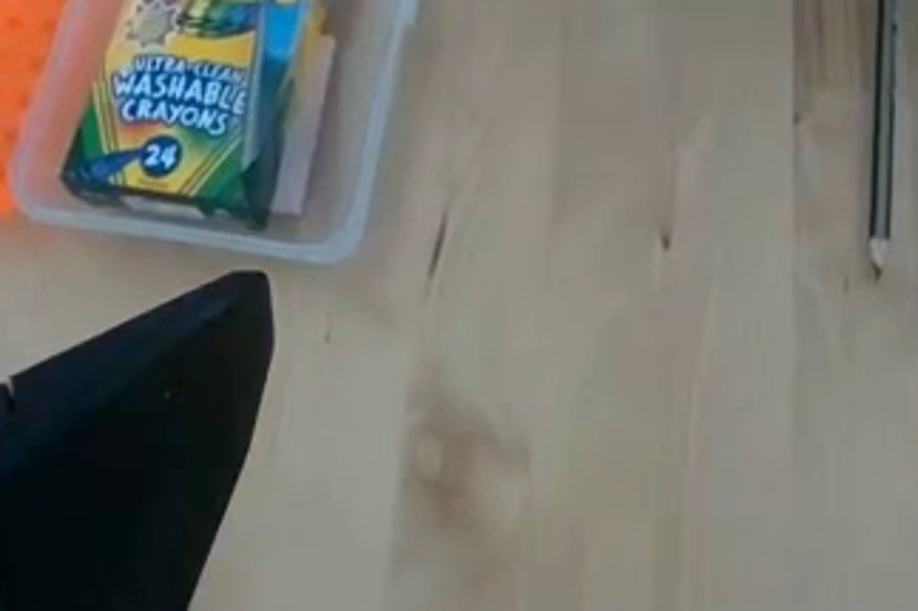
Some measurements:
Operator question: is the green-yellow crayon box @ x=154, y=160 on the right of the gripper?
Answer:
no
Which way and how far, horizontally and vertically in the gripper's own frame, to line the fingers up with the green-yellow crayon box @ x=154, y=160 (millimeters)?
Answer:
left 141 millimeters; down 54 millimeters
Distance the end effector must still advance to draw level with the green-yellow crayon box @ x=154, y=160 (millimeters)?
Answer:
216 millimeters
